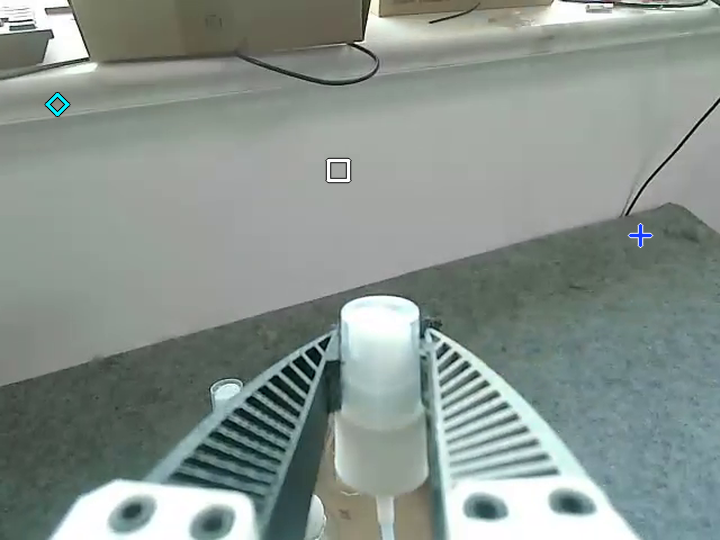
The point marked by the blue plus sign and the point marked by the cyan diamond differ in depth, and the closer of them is the point marked by the cyan diamond.
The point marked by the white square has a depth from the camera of 479 millimetres.
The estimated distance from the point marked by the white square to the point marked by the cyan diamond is 230 millimetres.
